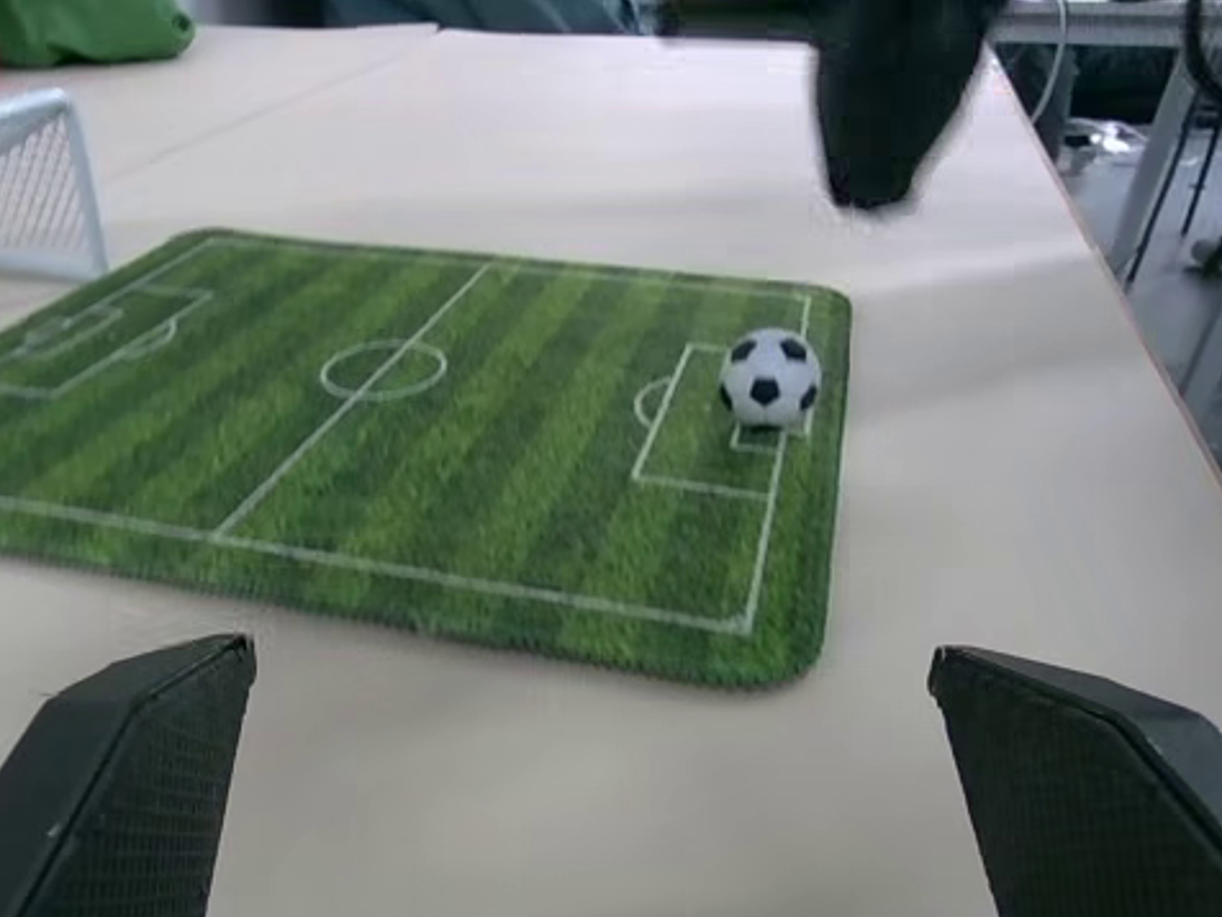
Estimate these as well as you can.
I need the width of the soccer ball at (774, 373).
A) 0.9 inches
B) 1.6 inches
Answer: A)
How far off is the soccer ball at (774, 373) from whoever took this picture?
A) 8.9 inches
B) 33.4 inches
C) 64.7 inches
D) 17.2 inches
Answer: A)
